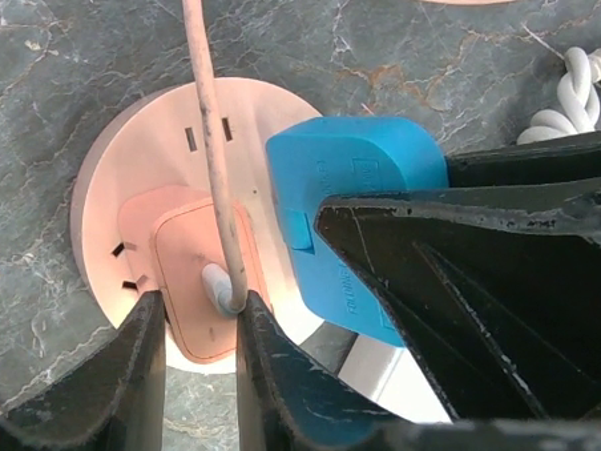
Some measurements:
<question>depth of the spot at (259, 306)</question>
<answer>~13.0 cm</answer>
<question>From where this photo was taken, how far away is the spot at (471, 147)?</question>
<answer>~27.2 cm</answer>
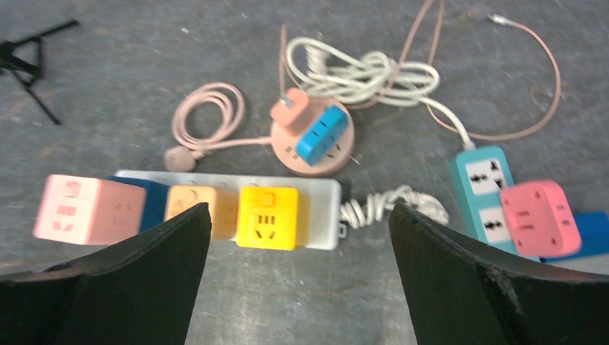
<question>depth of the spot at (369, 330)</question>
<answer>~34.1 cm</answer>
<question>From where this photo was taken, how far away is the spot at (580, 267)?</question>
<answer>~28.8 cm</answer>
